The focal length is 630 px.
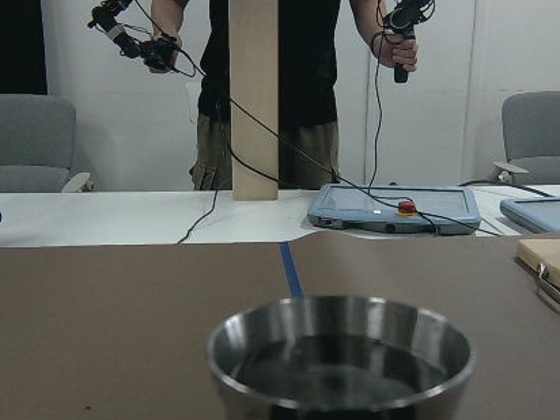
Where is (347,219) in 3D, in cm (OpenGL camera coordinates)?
(11.6, -1.6, -108.4)

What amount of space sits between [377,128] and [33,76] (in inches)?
53.07

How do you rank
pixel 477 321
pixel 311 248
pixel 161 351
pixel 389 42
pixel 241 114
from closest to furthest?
pixel 161 351
pixel 477 321
pixel 311 248
pixel 241 114
pixel 389 42

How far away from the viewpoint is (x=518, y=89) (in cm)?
266.0

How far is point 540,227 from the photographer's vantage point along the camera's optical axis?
1.040 m

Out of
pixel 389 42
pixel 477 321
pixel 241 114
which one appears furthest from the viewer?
pixel 389 42

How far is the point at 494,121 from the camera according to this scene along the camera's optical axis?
2685 mm

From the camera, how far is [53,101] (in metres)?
2.222

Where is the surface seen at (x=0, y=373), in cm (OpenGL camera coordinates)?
(-18.9, -11.1, -42.8)

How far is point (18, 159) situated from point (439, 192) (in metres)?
1.606

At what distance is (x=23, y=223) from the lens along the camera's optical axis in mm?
1143

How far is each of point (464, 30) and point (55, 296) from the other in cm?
237.0

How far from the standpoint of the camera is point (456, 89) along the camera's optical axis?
8.630 ft

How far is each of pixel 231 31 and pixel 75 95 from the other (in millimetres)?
1444

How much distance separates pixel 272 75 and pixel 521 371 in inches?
36.63

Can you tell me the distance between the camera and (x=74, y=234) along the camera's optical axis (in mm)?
1079

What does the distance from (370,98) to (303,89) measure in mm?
1024

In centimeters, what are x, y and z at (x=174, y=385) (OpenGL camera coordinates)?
(-6.9, -11.5, -41.1)

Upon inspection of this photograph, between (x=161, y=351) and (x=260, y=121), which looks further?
(x=260, y=121)

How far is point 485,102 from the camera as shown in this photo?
8.727 ft

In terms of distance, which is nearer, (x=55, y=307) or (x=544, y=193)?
(x=55, y=307)

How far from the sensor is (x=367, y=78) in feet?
8.458
